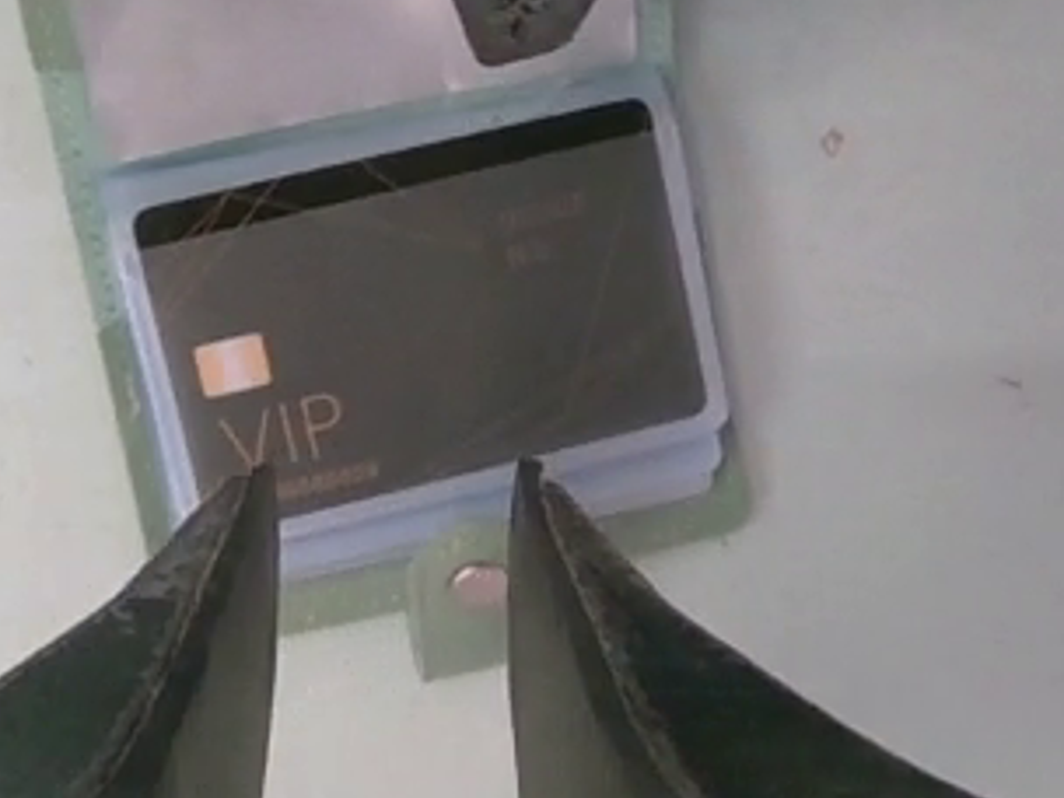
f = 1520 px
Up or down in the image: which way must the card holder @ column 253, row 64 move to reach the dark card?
Down
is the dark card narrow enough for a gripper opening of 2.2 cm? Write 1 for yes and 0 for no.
0
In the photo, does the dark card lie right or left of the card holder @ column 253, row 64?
Right
